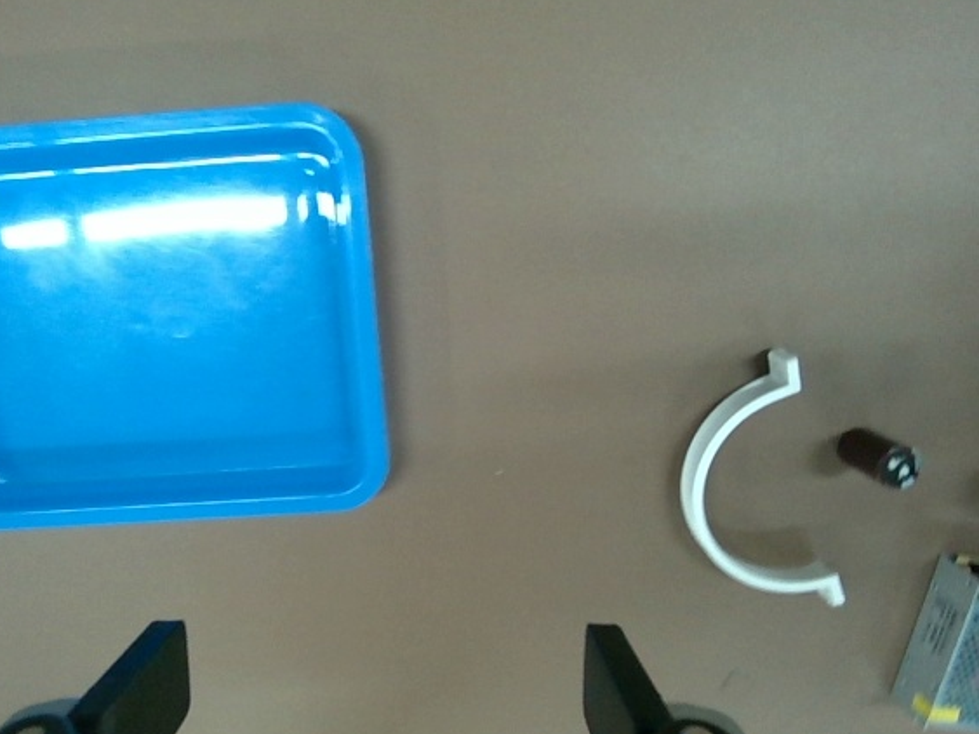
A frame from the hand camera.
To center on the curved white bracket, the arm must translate right.
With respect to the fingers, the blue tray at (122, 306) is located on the left.
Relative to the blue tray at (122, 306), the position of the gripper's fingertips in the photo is lower.
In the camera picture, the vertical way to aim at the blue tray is up.
